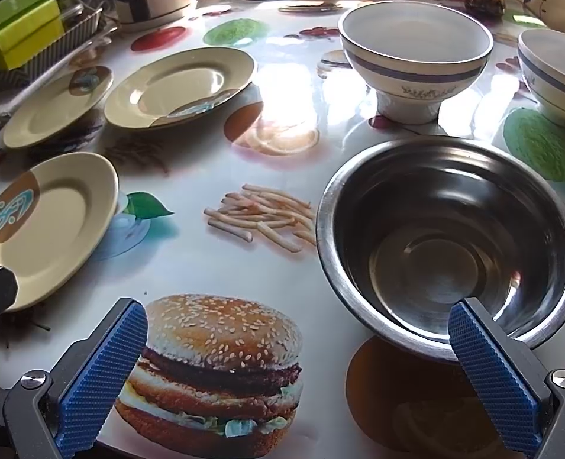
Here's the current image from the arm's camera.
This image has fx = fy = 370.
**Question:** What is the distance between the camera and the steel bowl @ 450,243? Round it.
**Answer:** 18 cm.

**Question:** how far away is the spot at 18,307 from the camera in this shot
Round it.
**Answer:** 18 cm.

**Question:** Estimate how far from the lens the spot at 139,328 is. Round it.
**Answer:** 11 cm.

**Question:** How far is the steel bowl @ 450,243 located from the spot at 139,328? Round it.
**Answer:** 16 cm.

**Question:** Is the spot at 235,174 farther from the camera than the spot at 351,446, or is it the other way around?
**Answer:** The spot at 235,174.

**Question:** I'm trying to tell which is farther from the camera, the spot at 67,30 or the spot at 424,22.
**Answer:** The spot at 67,30.

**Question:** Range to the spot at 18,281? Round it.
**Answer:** 20 cm.

